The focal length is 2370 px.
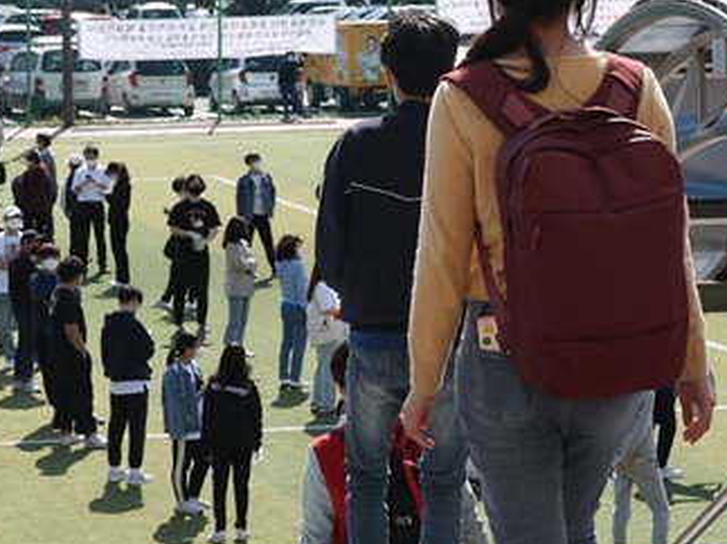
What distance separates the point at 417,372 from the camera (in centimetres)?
468

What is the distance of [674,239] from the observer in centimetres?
449

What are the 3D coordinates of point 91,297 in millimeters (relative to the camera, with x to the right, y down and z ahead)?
(-3179, 302, 27582)

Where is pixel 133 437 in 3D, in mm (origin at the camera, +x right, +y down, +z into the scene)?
(-1805, 1301, 18588)

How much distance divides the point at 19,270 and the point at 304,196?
13.8 meters

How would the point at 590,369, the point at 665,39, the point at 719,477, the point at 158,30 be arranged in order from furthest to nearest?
1. the point at 158,30
2. the point at 719,477
3. the point at 665,39
4. the point at 590,369

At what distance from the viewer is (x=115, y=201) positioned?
28.3 m

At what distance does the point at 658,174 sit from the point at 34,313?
1794 cm

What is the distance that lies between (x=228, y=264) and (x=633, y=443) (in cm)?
1042

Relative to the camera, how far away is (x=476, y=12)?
43679 millimetres

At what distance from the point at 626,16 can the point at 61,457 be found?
327 inches

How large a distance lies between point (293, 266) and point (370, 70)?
2618 centimetres

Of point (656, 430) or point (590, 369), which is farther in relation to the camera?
point (656, 430)

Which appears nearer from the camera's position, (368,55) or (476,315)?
(476,315)

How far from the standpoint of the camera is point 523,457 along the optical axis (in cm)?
460

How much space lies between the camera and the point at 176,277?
25455 millimetres

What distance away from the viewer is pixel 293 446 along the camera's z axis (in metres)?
20.1

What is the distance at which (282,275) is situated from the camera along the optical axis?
22.1 metres

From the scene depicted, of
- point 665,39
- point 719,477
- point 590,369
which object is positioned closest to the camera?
point 590,369

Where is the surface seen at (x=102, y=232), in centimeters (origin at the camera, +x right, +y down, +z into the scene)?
(-320, -48, 2895)

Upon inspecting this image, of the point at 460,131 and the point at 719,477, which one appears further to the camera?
the point at 719,477

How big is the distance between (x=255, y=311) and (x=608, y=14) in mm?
18321

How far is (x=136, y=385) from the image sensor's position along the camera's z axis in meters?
18.5
